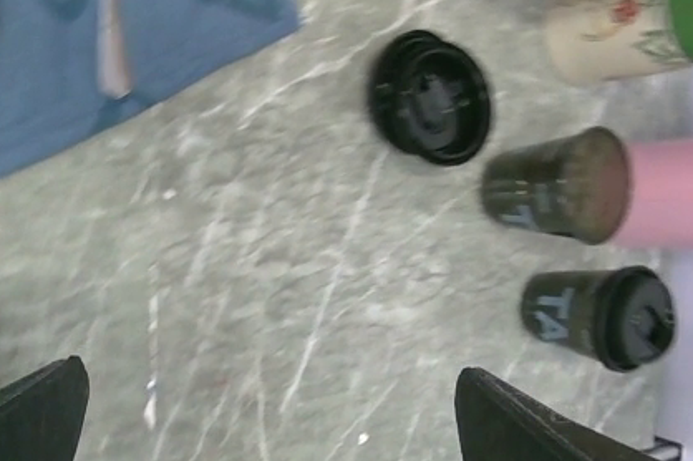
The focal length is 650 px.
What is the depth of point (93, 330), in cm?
39.6
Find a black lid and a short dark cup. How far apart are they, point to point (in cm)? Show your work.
Black lid: pixel (634, 315), depth ≈ 51.2 cm
Short dark cup: pixel (567, 186), depth ≈ 47.4 cm
Offset in the image plane ≈ 11.8 cm
Depth offset = 51.2 − 47.4 = 3.8 cm
Straight-line distance = √(offset in the image plane² + depth offset²) = √(11.8² + 3.8²) = 12.4 cm
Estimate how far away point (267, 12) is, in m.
0.43
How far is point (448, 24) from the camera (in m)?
0.51
